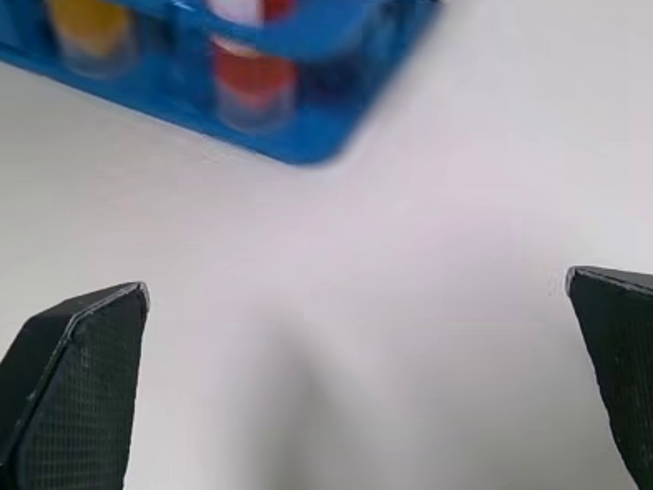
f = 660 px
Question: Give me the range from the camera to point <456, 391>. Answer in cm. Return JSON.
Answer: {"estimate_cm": 15.9}

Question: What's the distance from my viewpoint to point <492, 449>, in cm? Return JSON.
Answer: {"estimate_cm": 14.8}

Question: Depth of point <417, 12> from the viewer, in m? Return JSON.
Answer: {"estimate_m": 0.276}

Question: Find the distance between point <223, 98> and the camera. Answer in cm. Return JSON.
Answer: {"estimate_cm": 21.9}

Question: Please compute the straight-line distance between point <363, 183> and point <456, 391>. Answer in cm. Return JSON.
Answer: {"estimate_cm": 7.8}

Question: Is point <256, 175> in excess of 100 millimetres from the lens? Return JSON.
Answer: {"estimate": true}

